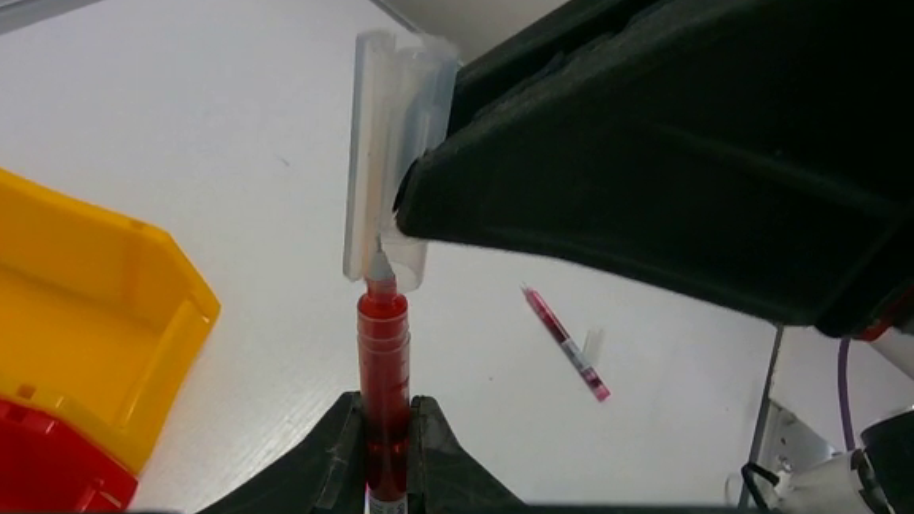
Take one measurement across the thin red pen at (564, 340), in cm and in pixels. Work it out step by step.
Actual size ≈ 11.9 cm
Edge pixels: (525, 286), (606, 398)
Apparent size = √((606 - 525)² + (398 - 286)²) = 138 px
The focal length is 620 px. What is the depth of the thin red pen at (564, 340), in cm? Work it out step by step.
Distance = focal length × actual size / apparent size = 620 × 11.9 / 138 = 53.5 cm
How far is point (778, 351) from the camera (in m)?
0.652
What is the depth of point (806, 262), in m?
0.108
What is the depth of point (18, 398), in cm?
27.2
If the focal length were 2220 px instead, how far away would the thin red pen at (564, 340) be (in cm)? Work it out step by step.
Distance = focal length × actual size / apparent size = 2220 × 11.9 / 138 = 191.4 cm
